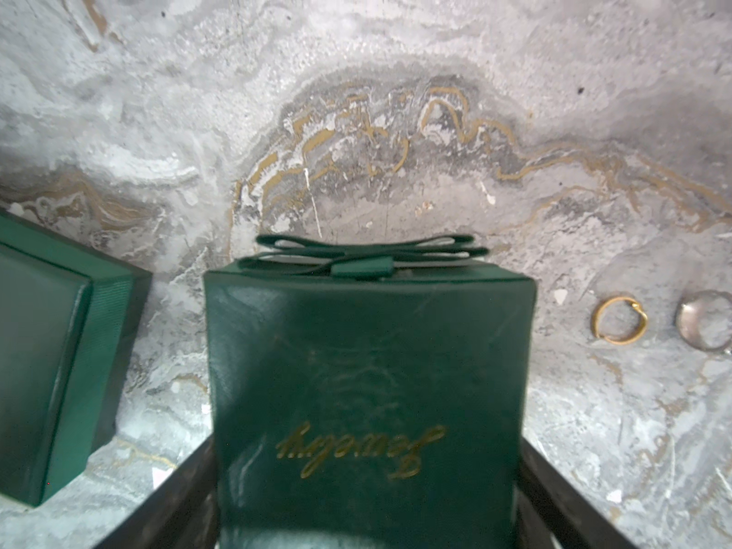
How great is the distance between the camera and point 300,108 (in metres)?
0.13

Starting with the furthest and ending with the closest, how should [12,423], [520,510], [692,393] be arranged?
[692,393]
[12,423]
[520,510]

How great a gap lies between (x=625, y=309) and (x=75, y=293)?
20.6 centimetres

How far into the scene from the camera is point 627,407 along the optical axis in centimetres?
13.2

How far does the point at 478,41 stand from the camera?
120 millimetres

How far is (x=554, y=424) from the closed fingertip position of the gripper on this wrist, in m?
0.09

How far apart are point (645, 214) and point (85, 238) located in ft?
0.78

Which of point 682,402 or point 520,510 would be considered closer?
point 520,510

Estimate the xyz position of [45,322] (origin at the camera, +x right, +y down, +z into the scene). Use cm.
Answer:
(-10.9, 1.5, 10.4)

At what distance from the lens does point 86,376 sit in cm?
11.5

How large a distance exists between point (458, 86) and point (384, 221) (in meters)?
0.06

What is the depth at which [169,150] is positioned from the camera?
0.431 ft

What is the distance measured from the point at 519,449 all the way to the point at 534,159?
3.94 inches

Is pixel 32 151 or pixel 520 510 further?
pixel 32 151

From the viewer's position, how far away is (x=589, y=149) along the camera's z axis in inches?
4.78

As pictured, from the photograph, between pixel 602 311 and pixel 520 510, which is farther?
pixel 602 311

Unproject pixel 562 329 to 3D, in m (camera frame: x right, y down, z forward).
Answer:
(0.083, 0.021, 0.130)

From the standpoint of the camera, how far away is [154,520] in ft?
0.20

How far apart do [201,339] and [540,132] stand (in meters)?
0.17

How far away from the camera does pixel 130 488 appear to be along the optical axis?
0.491ft

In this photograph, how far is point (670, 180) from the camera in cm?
12.1

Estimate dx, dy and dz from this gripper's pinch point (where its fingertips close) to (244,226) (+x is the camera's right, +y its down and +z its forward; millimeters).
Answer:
(-53, -69, 37)

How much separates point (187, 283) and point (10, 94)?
0.356 feet

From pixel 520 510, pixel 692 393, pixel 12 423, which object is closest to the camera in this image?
pixel 520 510

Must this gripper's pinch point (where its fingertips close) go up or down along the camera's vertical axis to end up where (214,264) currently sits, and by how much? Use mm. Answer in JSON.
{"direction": "up", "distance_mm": 54}

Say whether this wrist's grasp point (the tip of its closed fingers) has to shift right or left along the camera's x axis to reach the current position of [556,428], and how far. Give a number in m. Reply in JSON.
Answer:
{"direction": "right", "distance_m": 0.082}

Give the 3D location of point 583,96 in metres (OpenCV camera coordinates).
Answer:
(0.086, -0.065, 0.119)
